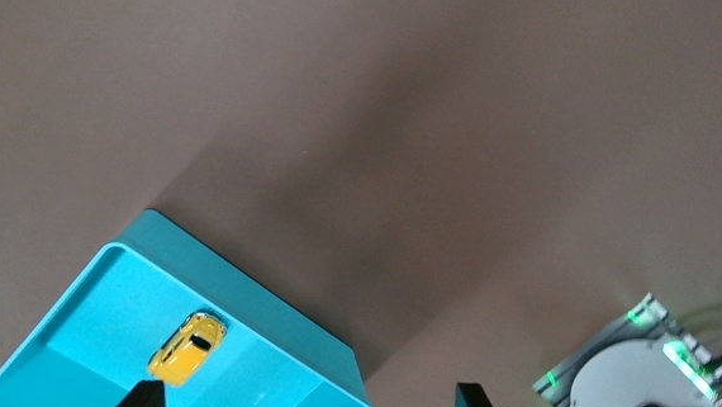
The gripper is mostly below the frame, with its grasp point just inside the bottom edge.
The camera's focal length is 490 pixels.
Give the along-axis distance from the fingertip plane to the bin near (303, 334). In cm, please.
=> approx. 36.0 cm
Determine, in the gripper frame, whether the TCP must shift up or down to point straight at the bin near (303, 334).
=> down
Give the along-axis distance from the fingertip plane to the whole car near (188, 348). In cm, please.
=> approx. 35.9 cm
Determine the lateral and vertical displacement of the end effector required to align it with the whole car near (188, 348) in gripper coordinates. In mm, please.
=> left by 160 mm, down by 125 mm
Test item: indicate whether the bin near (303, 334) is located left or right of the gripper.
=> left
